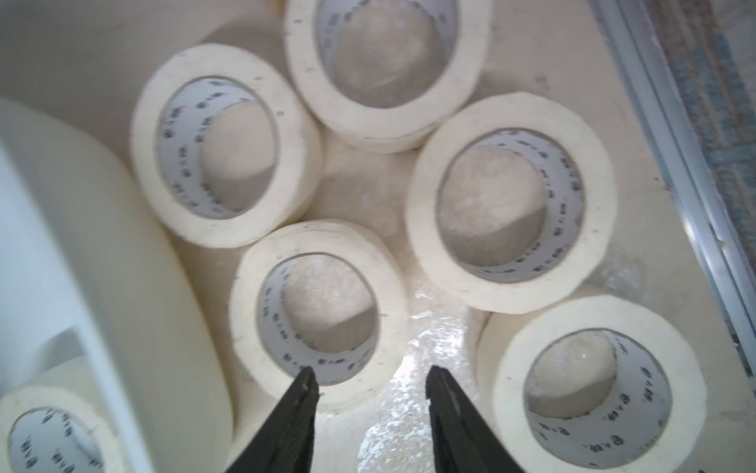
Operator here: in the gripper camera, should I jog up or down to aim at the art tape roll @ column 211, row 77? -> up
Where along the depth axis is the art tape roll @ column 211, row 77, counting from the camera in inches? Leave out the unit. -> 6.4
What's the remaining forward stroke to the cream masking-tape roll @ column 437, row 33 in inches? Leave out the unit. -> 6.2
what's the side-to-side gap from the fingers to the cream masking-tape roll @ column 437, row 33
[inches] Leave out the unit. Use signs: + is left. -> -1.6
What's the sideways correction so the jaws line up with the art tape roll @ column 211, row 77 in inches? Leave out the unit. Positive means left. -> +4.0
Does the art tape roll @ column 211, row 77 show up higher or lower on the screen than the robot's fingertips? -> higher
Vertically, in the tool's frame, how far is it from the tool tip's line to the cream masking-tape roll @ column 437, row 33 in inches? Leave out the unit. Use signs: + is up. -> +4.8
